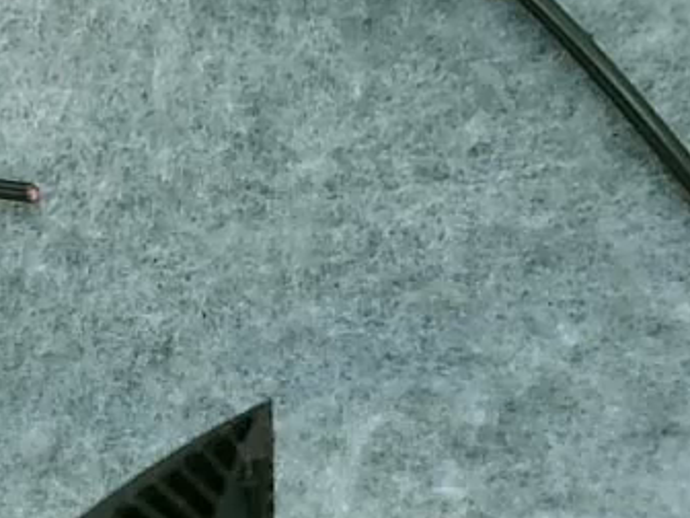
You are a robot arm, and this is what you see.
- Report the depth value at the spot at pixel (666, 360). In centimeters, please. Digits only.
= 15.7
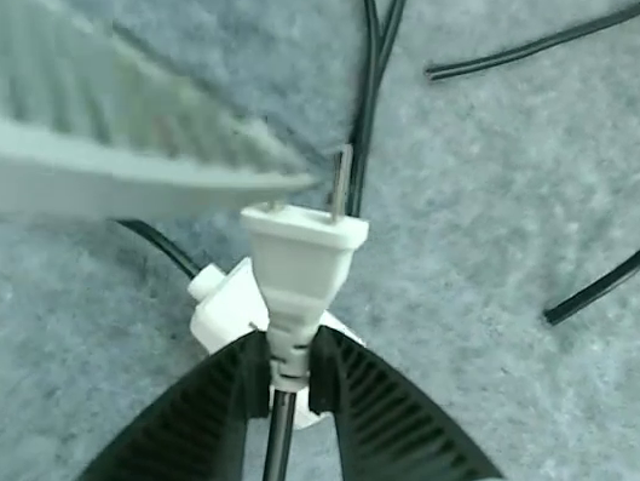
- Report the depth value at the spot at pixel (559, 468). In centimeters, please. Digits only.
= 18.4
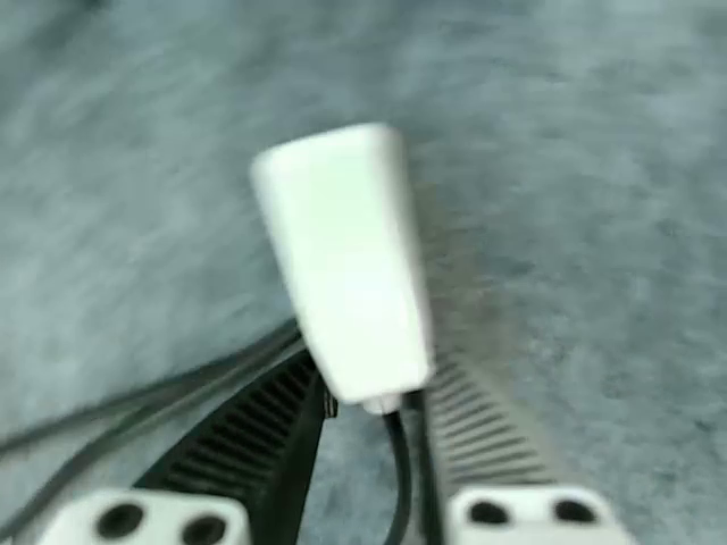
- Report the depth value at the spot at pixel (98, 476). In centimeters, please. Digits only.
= 15.1
